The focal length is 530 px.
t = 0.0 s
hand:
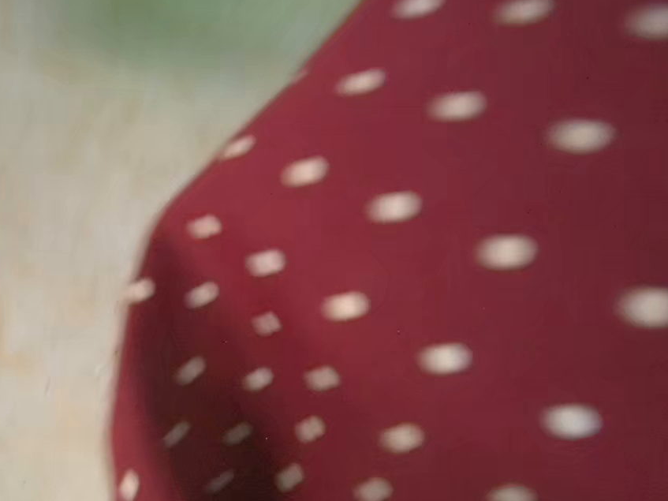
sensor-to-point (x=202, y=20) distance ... 30.5 cm.
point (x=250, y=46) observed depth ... 29.2 cm.
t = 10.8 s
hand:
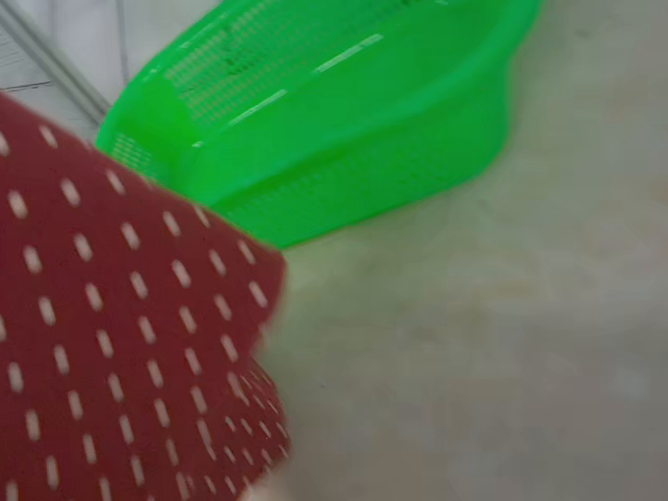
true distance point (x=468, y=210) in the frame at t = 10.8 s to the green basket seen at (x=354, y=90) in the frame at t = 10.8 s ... 16.4 cm.
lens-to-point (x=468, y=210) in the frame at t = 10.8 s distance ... 35.9 cm.
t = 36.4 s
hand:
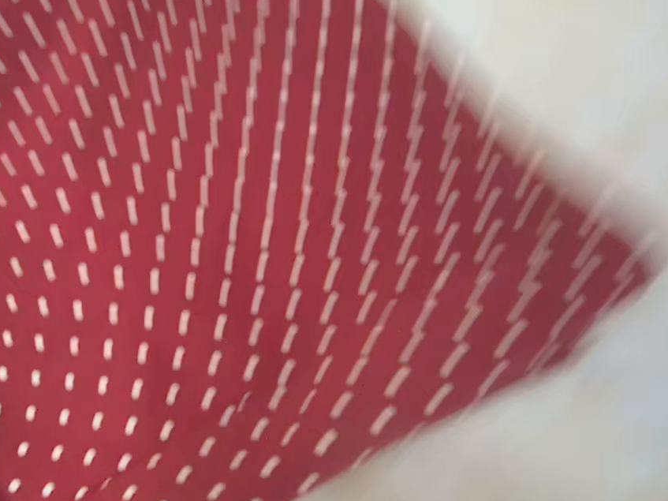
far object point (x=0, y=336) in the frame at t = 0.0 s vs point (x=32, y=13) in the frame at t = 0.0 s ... Point (x=32, y=13) in the frame at t = 0.0 s.
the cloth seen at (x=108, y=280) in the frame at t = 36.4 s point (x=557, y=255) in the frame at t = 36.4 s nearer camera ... The cloth seen at (x=108, y=280) in the frame at t = 36.4 s.
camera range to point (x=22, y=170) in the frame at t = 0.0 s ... 32.7 cm.
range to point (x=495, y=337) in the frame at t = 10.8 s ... 30.7 cm.
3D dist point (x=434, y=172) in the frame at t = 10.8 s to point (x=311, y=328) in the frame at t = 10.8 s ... 11.3 cm.
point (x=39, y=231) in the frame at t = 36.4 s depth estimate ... 16.8 cm.
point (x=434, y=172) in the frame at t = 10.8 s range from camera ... 35.2 cm.
